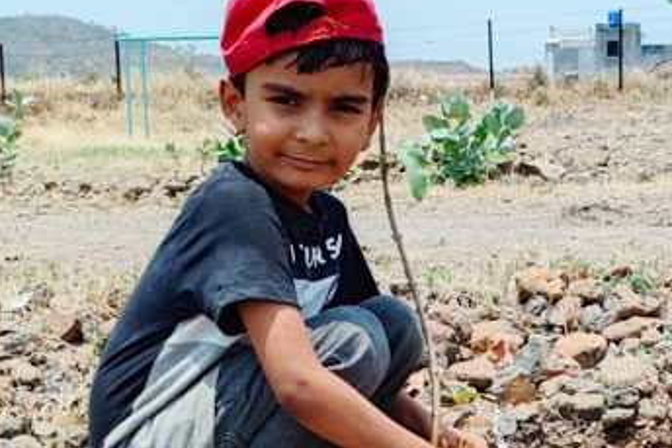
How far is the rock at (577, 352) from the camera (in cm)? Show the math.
Endpoints: (552, 348), (607, 348)
Physical size ≈ 14.0 cm
Apparent size = 607 − 552 = 55 px
Focal length ≈ 1300 px
Distance from the camera = focal length × physical size ÷ apparent size = 1300 × 14.0 ÷ 55 = 330.9 cm
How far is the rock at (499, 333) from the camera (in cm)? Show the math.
Endpoints: (468, 340), (523, 338)
Physical size ≈ 15.3 cm
Apparent size = √((523 − 468)² + (340 − 338)²) = 55 px
Distance from the camera = focal length × physical size ÷ apparent size = 1300 × 15.3 ÷ 55 = 361.6 cm
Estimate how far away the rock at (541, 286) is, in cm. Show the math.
Endpoints: (514, 283), (567, 284)
Physical size ≈ 16.6 cm
Apparent size = √((567 − 514)² + (284 − 283)²) = 53 px
Distance from the camera = focal length × physical size ÷ apparent size = 1300 × 16.6 ÷ 53 = 407.2 cm
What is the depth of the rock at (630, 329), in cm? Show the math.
Endpoints: (604, 337), (659, 320)
Physical size ≈ 15.4 cm
Apparent size = √((659 − 604)² + (337 − 320)²) = 58 px
Distance from the camera = focal length × physical size ÷ apparent size = 1300 × 15.4 ÷ 58 = 345.2 cm
